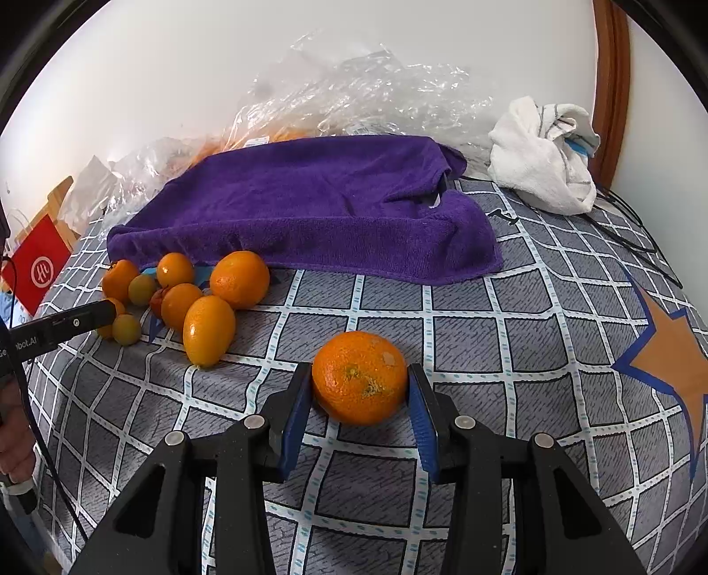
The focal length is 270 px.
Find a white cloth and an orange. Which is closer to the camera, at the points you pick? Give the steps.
White cloth: pixel (534, 160), depth ≈ 19.7 cm
Orange: pixel (359, 374), depth ≈ 10.1 cm
Comparison: 10.1 < 19.7
Closer: orange
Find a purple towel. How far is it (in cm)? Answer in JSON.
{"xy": [332, 204], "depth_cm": 23.6}
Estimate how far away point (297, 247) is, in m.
0.176
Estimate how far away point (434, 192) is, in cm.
21.8
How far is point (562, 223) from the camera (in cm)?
21.3
